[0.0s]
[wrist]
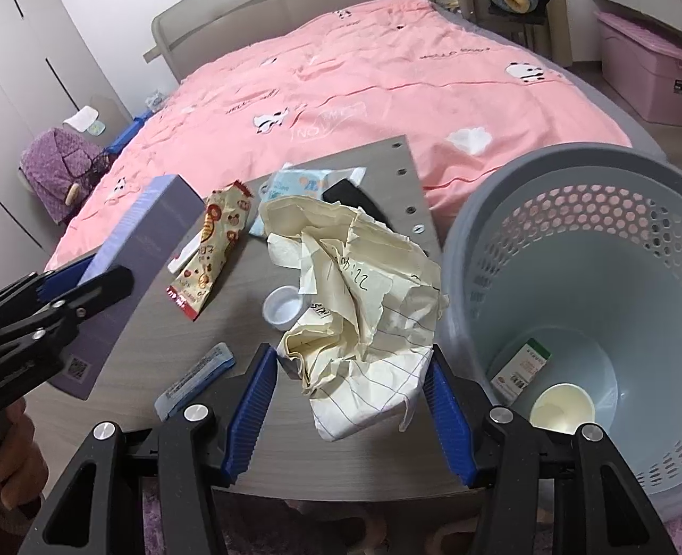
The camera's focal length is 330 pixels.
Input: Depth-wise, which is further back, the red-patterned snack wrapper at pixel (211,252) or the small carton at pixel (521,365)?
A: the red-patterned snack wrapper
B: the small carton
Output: B: the small carton
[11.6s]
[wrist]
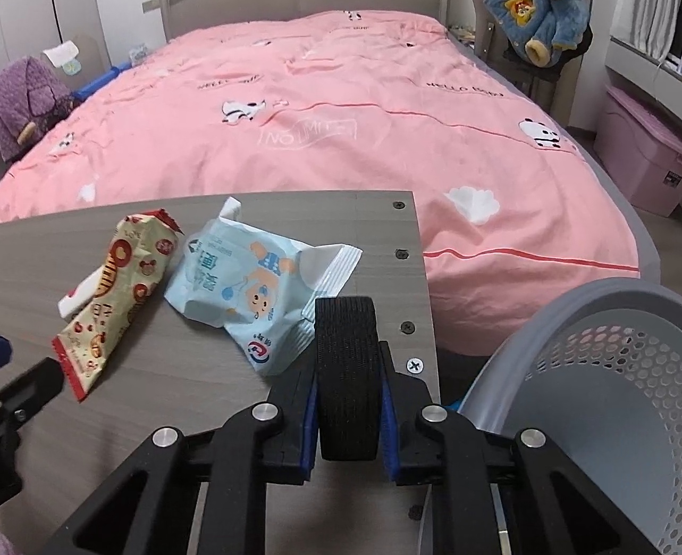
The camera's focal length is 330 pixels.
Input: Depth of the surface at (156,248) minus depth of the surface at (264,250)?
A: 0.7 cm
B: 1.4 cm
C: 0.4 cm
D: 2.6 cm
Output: D: 2.6 cm
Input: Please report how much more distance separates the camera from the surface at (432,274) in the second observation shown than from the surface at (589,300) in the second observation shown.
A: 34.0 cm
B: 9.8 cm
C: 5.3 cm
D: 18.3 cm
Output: D: 18.3 cm
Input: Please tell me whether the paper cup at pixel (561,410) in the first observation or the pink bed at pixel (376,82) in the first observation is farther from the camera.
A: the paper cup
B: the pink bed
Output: B: the pink bed
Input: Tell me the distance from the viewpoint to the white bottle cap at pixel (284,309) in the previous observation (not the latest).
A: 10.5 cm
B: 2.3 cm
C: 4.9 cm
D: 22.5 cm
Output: D: 22.5 cm
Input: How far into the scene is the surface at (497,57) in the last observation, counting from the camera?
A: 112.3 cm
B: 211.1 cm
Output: A: 112.3 cm
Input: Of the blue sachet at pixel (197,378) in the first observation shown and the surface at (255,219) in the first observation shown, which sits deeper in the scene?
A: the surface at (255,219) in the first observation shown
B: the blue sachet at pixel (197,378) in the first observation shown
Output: A: the surface at (255,219) in the first observation shown
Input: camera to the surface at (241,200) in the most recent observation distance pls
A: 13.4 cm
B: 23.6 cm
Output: B: 23.6 cm
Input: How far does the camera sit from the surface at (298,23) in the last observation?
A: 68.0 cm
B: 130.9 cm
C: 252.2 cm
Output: B: 130.9 cm
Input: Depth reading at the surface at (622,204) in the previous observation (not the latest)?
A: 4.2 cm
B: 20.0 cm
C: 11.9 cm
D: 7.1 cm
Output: B: 20.0 cm
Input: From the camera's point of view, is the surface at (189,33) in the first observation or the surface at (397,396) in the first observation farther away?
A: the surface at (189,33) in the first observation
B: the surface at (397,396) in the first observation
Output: A: the surface at (189,33) in the first observation
